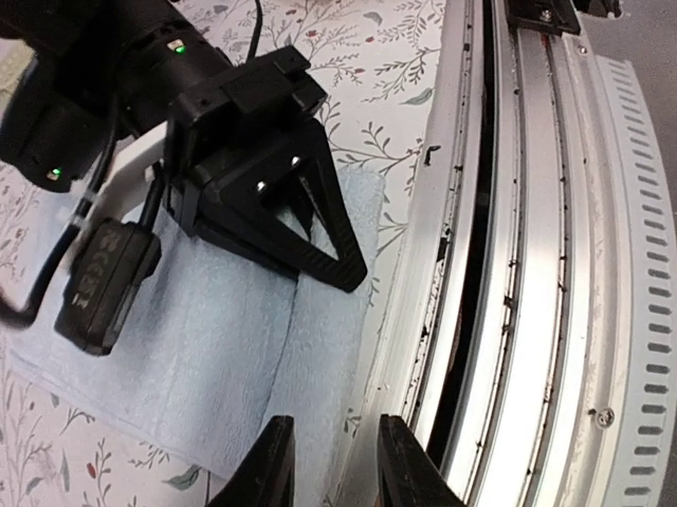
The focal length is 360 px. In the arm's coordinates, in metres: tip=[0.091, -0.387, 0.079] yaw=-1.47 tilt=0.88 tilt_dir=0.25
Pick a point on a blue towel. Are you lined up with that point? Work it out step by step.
Blue towel: pixel (229, 345)
Spot straight below the gripper: (364, 418)
Gap right in the picture ~ -0.072 m
Gap up in the picture ~ 0.037 m
Picture right, in the arm's axes = (cos(yaw), sin(yaw)) = (cos(-1.47), sin(-1.47)) = (0.101, -0.995)
Picture up, in the arm's axes = (-sin(yaw), cos(yaw)) = (0.995, 0.101)
Move = gap right * picture right + gap up * picture up = -0.072 * (0.101, -0.995) + 0.037 * (0.995, 0.101) = (0.030, 0.075) m
Target = tip + move = (0.091, -0.387) + (0.030, 0.075) = (0.121, -0.312) m
Distance to move = sqrt(0.030**2 + 0.075**2) = 0.081 m
Lined up (within 0.02 m)? 0.081 >= 0.02, so no
